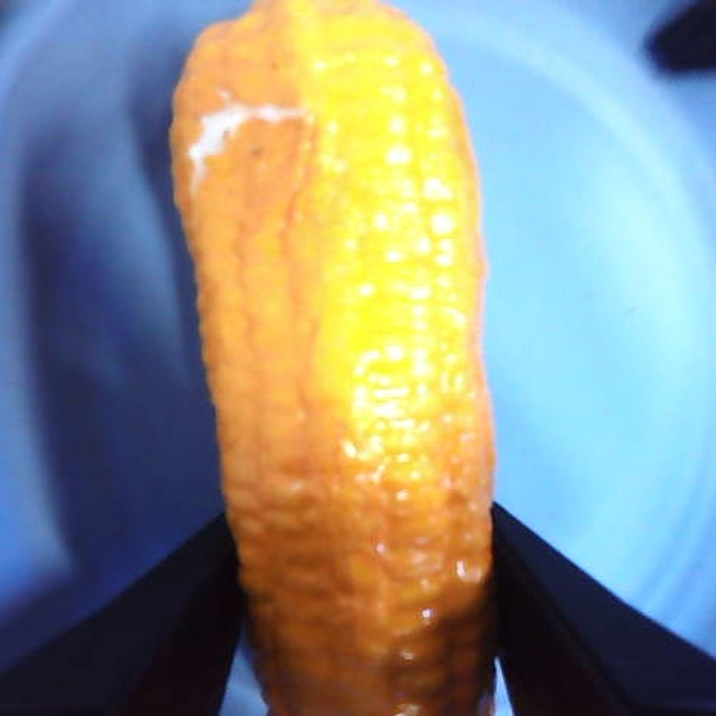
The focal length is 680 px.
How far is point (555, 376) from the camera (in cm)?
16.7
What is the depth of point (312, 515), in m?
0.097
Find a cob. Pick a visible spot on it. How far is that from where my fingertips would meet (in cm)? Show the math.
Where the fingertips would meet: pixel (371, 521), depth ≈ 12.3 cm
Cob: pixel (342, 360), depth ≈ 9.3 cm
Ahead = object depth − fingertip depth = 9.3 − 12.3 = -3.0 cm
Right of the fingertips ≈ -0.4 cm
Down from the fingertips ≈ -2.9 cm
Straight-line distance = √(ahead² + right² + down²) = √((-3.0)² + (-0.4)² + (-2.9)²) = 4.2 cm
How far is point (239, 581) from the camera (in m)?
0.104
